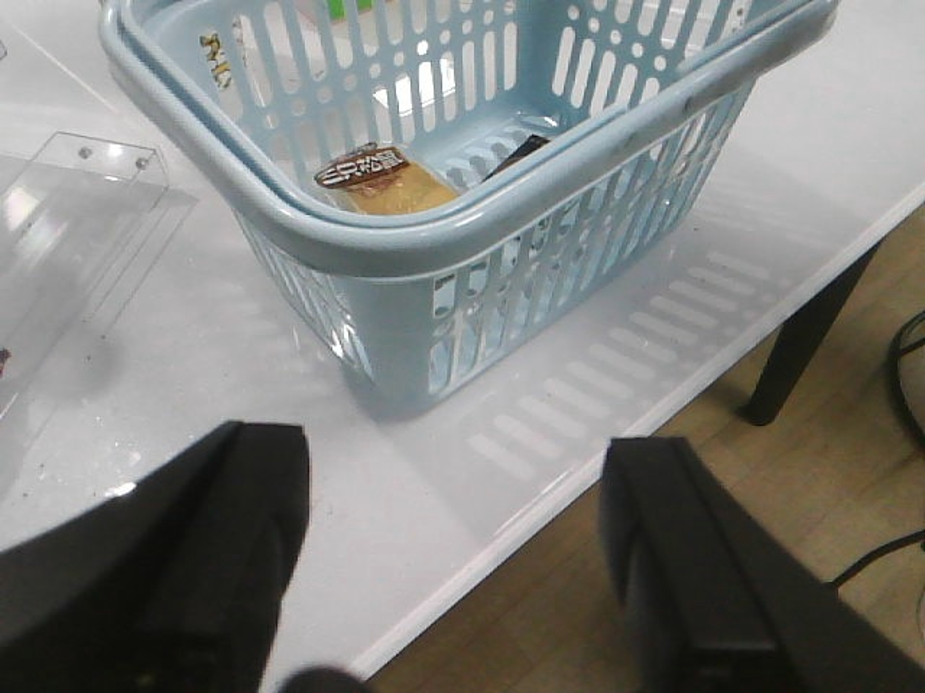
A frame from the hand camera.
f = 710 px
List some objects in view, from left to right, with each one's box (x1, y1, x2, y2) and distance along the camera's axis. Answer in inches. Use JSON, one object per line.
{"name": "black plastic object", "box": [0, 423, 309, 693], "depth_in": 3.2}
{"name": "light blue plastic basket", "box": [101, 0, 837, 406], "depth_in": 10.7}
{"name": "brown snack package", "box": [315, 143, 457, 215], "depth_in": 16.8}
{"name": "black plastic object", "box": [600, 439, 925, 693], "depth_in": 3.1}

